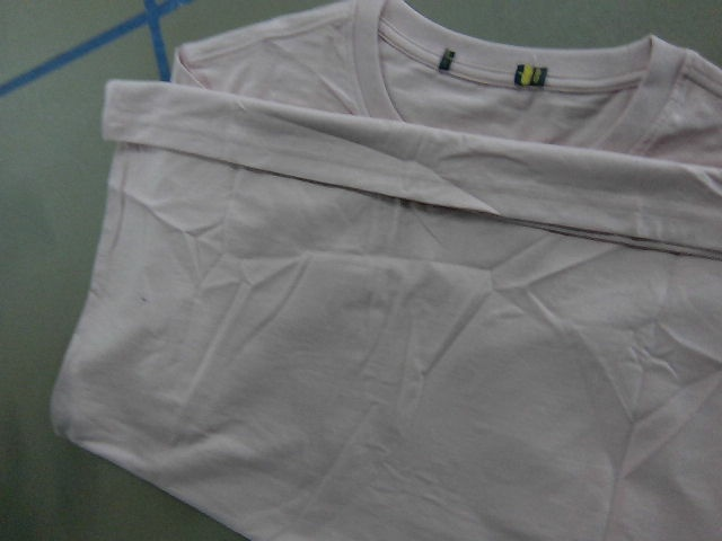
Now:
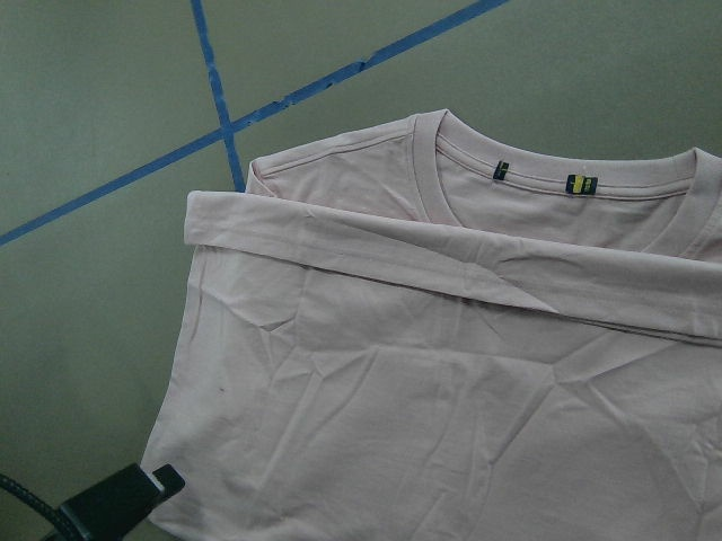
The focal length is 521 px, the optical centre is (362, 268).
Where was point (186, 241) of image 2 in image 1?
[105, 137]
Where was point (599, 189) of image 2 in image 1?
[549, 81]
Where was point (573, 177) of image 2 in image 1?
[522, 67]
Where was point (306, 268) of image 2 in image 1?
[236, 168]
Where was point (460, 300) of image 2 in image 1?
[398, 201]
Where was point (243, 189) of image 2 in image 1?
[168, 79]
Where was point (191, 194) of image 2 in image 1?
[110, 84]
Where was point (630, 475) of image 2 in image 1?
[563, 383]
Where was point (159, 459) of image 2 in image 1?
[78, 374]
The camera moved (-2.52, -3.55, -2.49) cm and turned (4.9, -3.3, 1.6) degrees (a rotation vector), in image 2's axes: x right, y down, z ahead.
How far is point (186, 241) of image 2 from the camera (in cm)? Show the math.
Same point in image 1: (105, 137)
Lens distortion: small
Corrected for the turn = (105, 137) rotated by (-4.9, 3.3, -1.6) degrees = (142, 193)
Parallax in y = 193 - 241 = -48 px
Pixels from centre = 193 - 268 = -75 px
Depth = (focal length * move down - pixels from centre * move ahead) / parallax = (521 * (-3.55) - (-75) * (-2.49)) / (-48) = (-1849.55 - 186.75) / (-48) = -2036.3 / (-48) = 42.4 cm
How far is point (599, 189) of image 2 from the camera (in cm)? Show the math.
Same point in image 1: (549, 81)
Lens distortion: small
Corrected for the turn = (549, 81) rotated by (-4.9, 3.3, -1.6) degrees = (573, 121)
Parallax in y = 121 - 189 = -68 px
Pixels from centre = 121 - 268 = -147 px
Depth = (focal length * move down - pixels from centre * move ahead) / parallax = (521 * (-3.55) - (-147) * (-2.49)) / (-68) = (-1849.55 - 366.03) / (-68) = -2215.58 / (-68) = 32.6 cm
